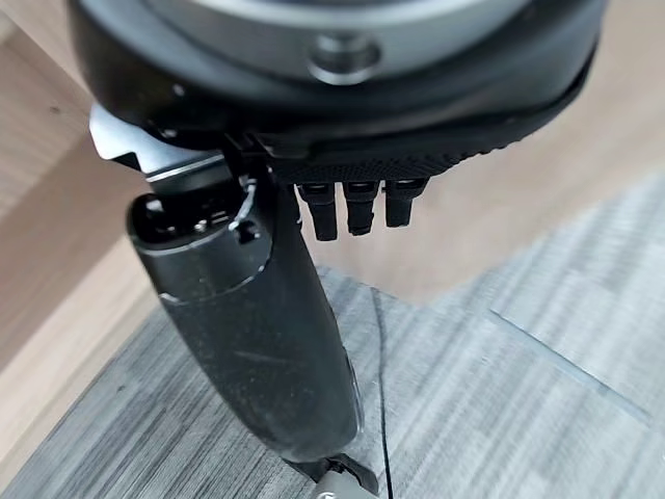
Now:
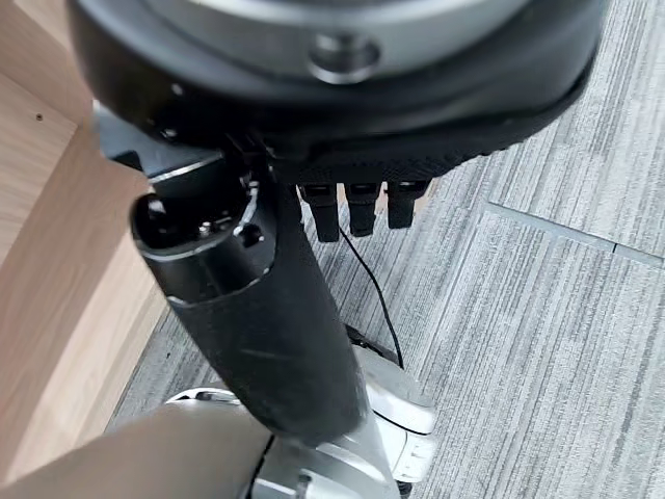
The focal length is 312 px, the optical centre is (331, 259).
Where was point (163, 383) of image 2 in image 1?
[108, 417]
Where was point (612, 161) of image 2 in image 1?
[620, 300]
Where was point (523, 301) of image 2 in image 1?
[499, 423]
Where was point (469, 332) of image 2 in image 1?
[439, 442]
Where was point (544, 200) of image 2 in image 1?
[546, 323]
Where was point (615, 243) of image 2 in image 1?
[606, 386]
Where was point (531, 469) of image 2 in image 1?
out of view
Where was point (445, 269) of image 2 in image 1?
[430, 369]
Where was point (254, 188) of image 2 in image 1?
on the gripper
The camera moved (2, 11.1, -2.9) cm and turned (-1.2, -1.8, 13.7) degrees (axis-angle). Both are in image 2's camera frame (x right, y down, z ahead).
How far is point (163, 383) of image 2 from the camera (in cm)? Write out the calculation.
In image 1: (108, 417)
Lens distortion: small
Corrected for the turn = (108, 417) rotated by (1.2, 1.8, -13.7) degrees = (166, 451)
Disparity in y = 451 - 383 = 68 px
Pixels from centre = 451 - 259 = 192 px
Depth = (focal length * move down - pixels from centre * move ahead) / disparity = (312 * 11.1 - 192 * (-2.9)) / 68 = (3463.2 - (-556.8)) / 68 = 4020 / 68 = 59.1 cm
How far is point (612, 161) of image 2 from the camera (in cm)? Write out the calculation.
In image 1: (620, 300)
Lens distortion: small
Corrected for the turn = (620, 300) rotated by (1.2, 1.8, -13.7) degrees = (639, 222)
Disparity in y = 222 - 161 = 61 px
Pixels from centre = 222 - 259 = -37 px
Depth = (focal length * move down - pixels from centre * move ahead) / disparity = (312 * 11.1 - (-37) * (-2.9)) / 61 = (3463.2 - 107.3) / 61 = 3355.9 / 61 = 55.0 cm
